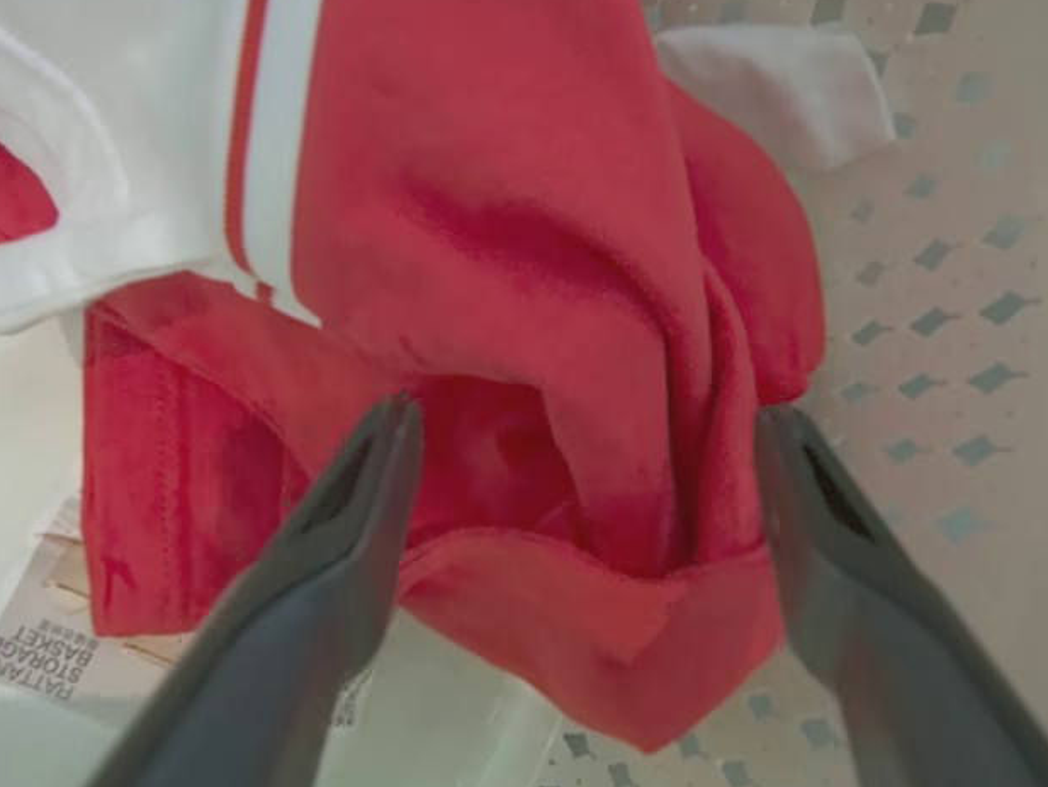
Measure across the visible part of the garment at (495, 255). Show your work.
Real size ≈ 14.8 cm
Edges: (85, 445), (749, 138)
Size in the image = √((749 − 85)² + (445 − 138)²) = 732 px
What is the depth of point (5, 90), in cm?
15.1
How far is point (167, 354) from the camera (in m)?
0.17
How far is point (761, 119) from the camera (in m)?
0.17
